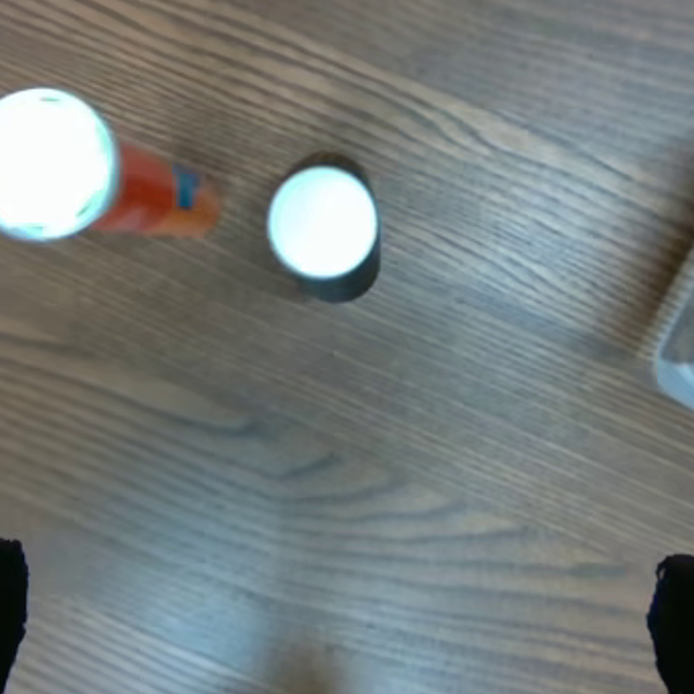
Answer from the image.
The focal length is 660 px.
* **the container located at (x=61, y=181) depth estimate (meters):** 0.15
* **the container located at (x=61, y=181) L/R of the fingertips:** left
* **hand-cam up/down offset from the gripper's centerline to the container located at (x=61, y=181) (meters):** up 0.04
